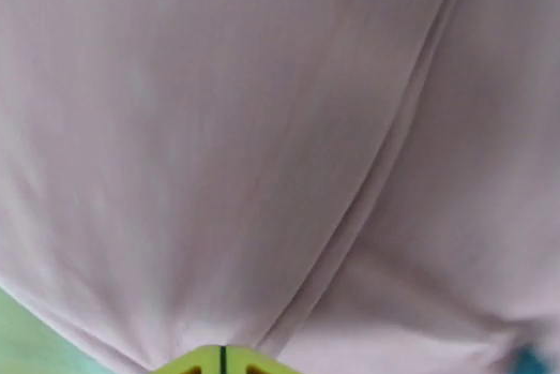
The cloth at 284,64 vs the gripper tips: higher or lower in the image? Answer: higher
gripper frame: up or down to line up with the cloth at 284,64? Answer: up
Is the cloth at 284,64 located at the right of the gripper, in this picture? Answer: yes
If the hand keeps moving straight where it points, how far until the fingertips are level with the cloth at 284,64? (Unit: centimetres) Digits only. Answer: 6
